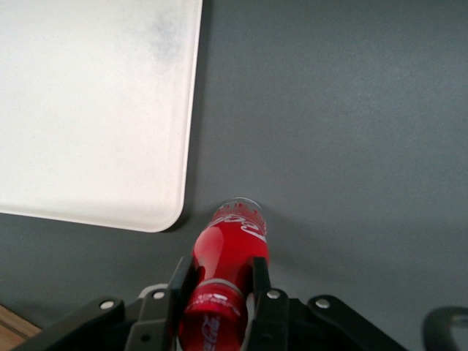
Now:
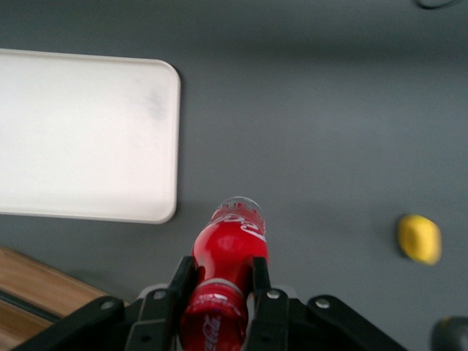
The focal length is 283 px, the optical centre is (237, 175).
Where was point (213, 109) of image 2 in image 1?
[260, 46]
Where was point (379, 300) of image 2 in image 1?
out of view
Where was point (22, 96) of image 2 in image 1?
out of view
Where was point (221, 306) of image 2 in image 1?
moved
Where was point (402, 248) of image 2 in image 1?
out of view
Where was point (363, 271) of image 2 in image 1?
out of view
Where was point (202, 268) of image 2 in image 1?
on the gripper
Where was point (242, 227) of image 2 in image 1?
moved
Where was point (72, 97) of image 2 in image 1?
[32, 24]
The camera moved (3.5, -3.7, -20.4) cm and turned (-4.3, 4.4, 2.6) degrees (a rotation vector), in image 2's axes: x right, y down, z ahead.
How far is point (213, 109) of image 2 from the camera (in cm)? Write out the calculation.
Match in image 1: (260, 46)
Lens distortion: small
With the camera's turn undone = (260, 46) rotated by (4.3, -4.4, -2.6) degrees = (232, 19)
Shift in y = 19 - 109 = -90 px
Pixels from centre = 19 - 175 = -156 px
Depth = (focal length * move down - pixels from centre * move ahead) / shift = (283 * (-3.7) - (-156) * (-20.4)) / (-90) = (-1047.1 - 3182.4) / (-90) = -4229.5 / (-90) = 47.0 cm
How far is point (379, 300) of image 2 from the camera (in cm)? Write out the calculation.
Match in image 1: out of view, so can't triangulate
Depth ≈ 52.8 cm
